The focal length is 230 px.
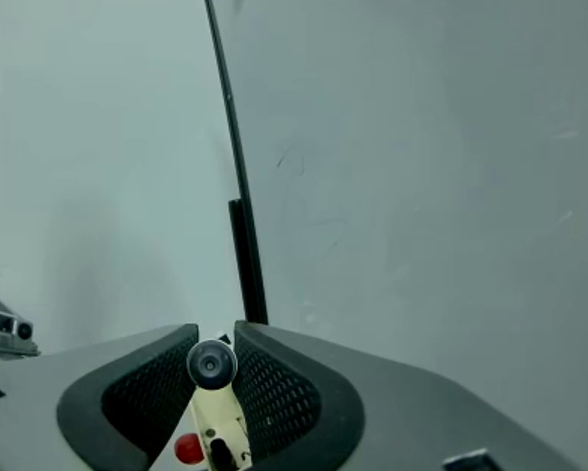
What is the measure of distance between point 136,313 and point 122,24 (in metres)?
0.97

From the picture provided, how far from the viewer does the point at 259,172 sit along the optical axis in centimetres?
20.5

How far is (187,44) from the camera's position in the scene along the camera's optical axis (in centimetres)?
56.1

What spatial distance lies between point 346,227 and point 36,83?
0.88 m

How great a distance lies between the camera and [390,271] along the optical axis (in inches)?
4.58

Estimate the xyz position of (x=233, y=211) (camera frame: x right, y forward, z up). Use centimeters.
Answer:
(-6.7, 25.2, 2.7)

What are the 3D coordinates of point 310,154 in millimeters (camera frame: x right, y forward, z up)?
(12, 145, 52)

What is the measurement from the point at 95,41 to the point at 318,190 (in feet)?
2.87

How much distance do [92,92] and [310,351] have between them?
0.80 metres

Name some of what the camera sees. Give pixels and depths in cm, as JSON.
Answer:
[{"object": "marker", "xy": [212, 366], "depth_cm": 8.7}]

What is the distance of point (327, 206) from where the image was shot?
144 millimetres

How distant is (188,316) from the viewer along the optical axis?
63.6cm

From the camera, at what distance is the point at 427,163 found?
89mm

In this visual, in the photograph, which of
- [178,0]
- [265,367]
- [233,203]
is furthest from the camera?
[178,0]

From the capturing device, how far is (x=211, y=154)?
0.65 metres

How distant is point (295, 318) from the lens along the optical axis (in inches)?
7.96

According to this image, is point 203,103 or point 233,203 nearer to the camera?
point 233,203

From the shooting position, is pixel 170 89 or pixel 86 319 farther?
pixel 170 89
